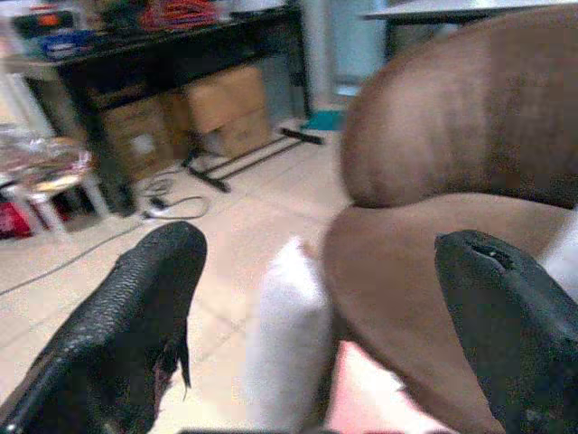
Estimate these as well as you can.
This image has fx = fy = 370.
1. Depth estimate for point [403, 333], please.
21.5 inches
2. Which one is more distant from the lens: point [237, 325] or point [382, 285]?
point [237, 325]
3. Depth ordering question: point [150, 235] in front of point [547, 115] relative to the camera?
yes
4. Please tell me the depth of point [520, 100] as seen from the camera.
29.2 inches
